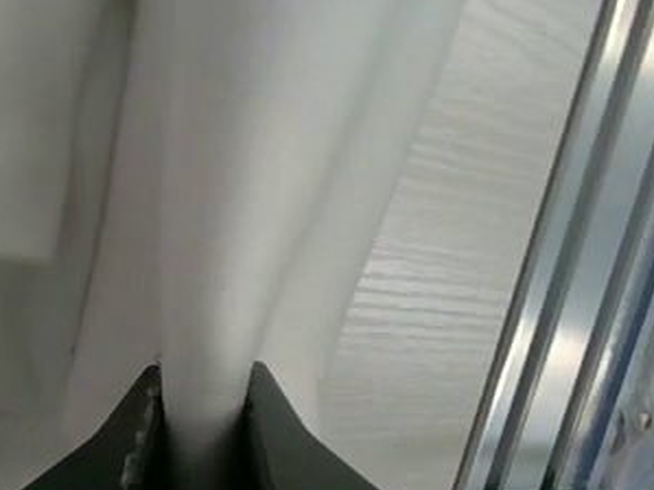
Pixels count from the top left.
(1) Need the farther of the spot at pixel (539, 95) and the spot at pixel (195, 333) from the camera. Format: JSON
Solution: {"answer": "spot at pixel (539, 95)"}
(2) Next, the distance between the spot at pixel (112, 427) and the spot at pixel (539, 95). [centimetres] Roughly is fine. Format: JSON
Solution: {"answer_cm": 17}
(3) Estimate how far from the lens the spot at pixel (232, 230) is. [centimetres] Roughly is fine. Format: JSON
Solution: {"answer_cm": 14}
(4) Ranking the spot at pixel (401, 475) and the spot at pixel (112, 427) by distance from the camera, which comes out farther? Format: JSON
Solution: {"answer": "spot at pixel (401, 475)"}
(5) Find the depth of the spot at pixel (14, 464). [centimetres] Roughly is fine. Format: JSON
Solution: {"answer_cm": 17}
(6) For the log: distance between the spot at pixel (414, 324) and the spot at pixel (401, 475) in centimetres? Roughly is fine. Format: JSON
Solution: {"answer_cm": 5}
(7) In this photo, does the spot at pixel (414, 324) lie less than 10cm from the point the shot was taken from? Format: JSON
Solution: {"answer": false}
(8) How much distance lies between the spot at pixel (195, 333) and the spot at pixel (14, 464), point to point in centimetres? Roughly is fine. Format: JSON
Solution: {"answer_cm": 7}
